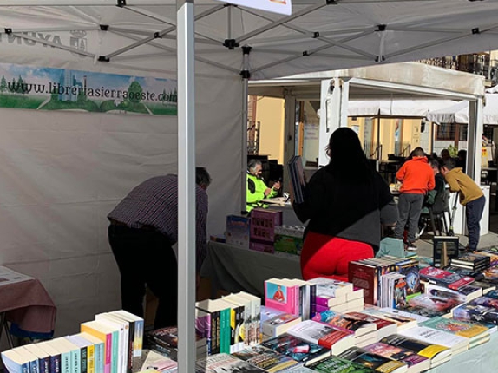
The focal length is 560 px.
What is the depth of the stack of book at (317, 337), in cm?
231.2
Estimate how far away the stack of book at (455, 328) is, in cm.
251.2
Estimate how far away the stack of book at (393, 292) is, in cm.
282.6
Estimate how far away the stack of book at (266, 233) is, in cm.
473.4
